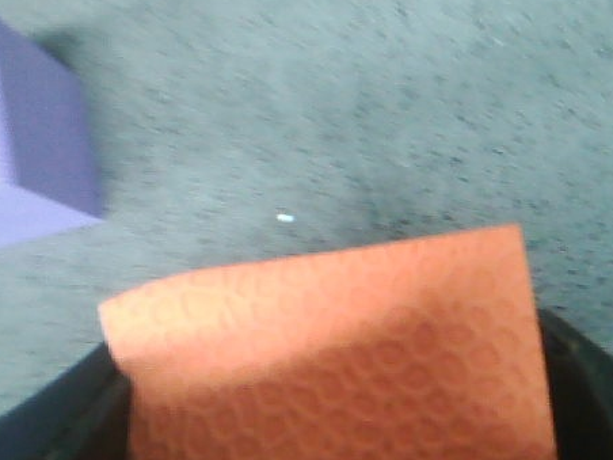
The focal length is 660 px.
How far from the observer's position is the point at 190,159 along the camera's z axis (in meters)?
0.25

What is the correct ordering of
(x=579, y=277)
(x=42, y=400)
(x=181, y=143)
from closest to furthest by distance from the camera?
1. (x=42, y=400)
2. (x=579, y=277)
3. (x=181, y=143)

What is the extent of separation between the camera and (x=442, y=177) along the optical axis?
0.23m

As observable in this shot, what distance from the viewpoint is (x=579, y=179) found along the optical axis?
226 mm

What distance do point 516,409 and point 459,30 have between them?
0.601 ft

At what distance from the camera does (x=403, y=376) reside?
0.299ft

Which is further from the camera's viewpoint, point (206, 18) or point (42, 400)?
point (206, 18)

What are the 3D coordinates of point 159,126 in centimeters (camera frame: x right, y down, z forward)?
(-5.6, -3.9, 25.5)

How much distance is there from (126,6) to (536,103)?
162mm

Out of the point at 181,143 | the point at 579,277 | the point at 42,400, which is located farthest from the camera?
the point at 181,143

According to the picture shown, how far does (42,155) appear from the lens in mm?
218

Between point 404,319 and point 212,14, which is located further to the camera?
point 212,14

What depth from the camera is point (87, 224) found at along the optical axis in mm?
253

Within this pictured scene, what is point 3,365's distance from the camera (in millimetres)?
252

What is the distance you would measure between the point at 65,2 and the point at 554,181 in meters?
0.20

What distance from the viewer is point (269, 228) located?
243 mm

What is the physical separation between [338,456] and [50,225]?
0.19 metres

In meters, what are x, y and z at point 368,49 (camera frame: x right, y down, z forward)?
(0.023, -0.068, 0.246)

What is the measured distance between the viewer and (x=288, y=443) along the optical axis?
9.1 cm

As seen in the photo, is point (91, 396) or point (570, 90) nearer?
point (91, 396)

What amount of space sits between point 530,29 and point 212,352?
0.19m

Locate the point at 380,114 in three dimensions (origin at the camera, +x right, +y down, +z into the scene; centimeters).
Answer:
(2.7, -4.2, 24.2)
